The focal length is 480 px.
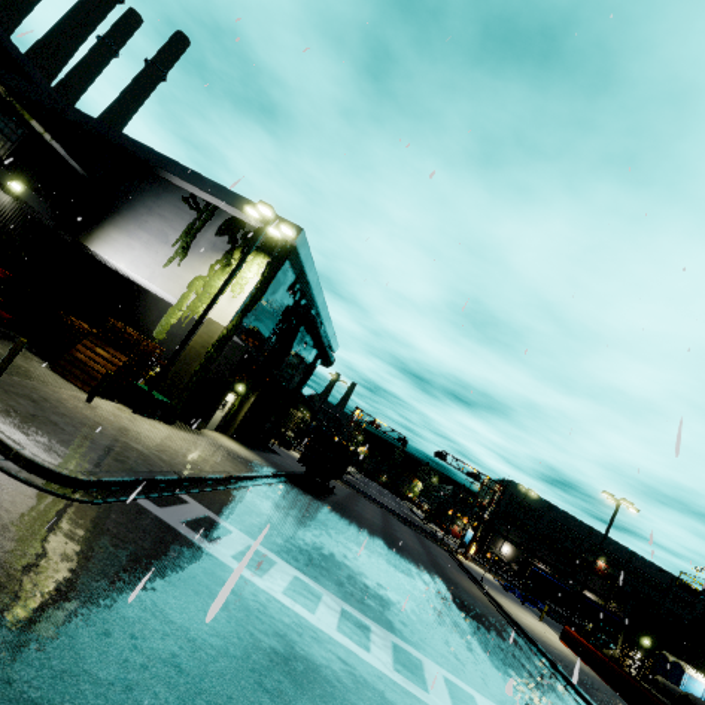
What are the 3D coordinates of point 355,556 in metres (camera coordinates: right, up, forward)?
(0.10, -8.11, 19.29)

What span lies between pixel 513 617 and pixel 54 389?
86.9 feet

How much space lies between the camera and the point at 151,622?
6.61m

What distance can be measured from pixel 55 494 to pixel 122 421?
8317mm

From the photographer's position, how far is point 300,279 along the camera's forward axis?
2734 centimetres

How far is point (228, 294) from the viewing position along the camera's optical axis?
72.0ft

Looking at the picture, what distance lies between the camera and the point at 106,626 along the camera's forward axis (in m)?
5.96

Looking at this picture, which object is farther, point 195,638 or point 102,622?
point 195,638

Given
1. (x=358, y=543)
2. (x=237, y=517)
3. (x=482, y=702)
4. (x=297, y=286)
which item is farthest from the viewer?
(x=297, y=286)

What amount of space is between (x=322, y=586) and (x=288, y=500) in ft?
33.7

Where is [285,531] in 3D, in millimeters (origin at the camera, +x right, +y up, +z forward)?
(-2280, -6014, 16330)

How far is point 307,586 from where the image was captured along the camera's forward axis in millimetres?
12082

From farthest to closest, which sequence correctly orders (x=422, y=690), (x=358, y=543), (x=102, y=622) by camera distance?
(x=358, y=543), (x=422, y=690), (x=102, y=622)

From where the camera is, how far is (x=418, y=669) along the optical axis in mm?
11024

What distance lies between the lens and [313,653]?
8645 millimetres

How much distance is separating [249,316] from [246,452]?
28.4 feet

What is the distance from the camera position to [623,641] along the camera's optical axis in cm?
4005

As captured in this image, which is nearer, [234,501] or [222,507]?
[222,507]

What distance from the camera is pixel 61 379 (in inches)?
704

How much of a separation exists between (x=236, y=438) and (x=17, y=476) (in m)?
24.2

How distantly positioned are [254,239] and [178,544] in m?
13.8

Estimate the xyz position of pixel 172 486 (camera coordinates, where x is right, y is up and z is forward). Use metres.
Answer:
(-4.91, -3.63, 13.14)

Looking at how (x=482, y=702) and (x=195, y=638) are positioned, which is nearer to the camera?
(x=195, y=638)
